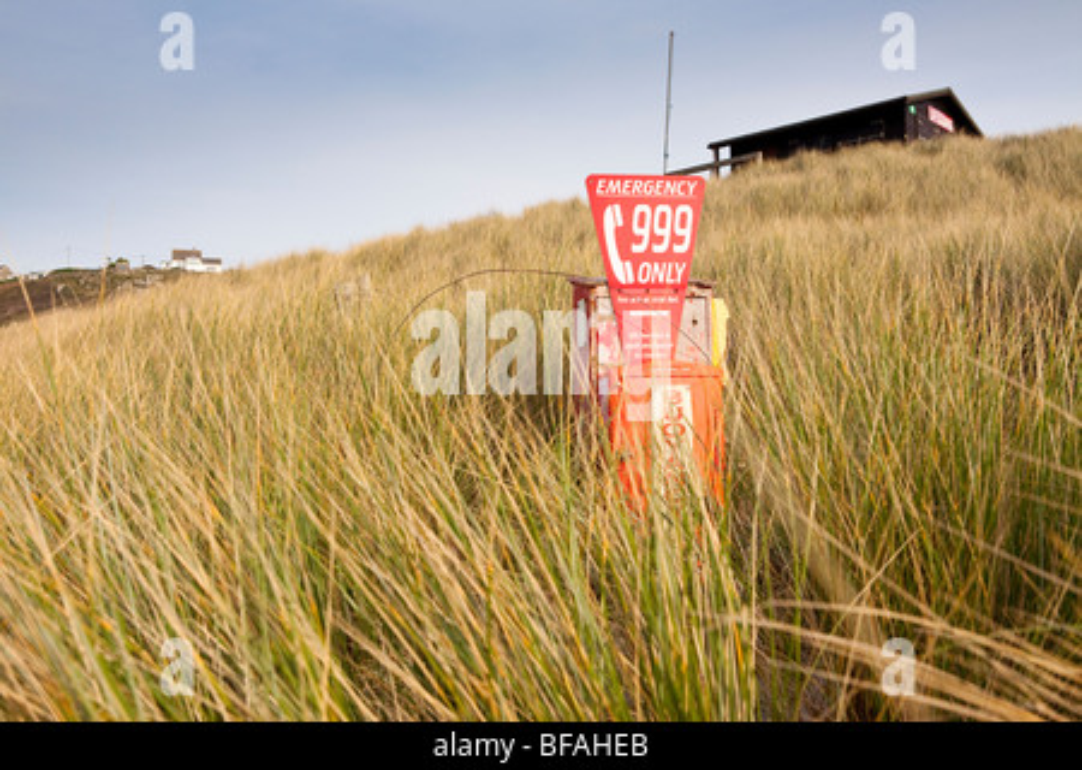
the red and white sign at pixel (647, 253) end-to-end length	0.6 metres
